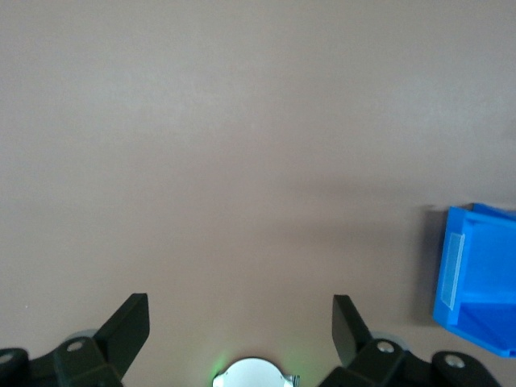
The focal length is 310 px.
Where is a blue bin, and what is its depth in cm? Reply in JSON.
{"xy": [476, 297], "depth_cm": 66.4}
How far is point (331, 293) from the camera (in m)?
0.671
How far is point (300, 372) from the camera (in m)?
0.711
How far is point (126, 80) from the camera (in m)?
0.603
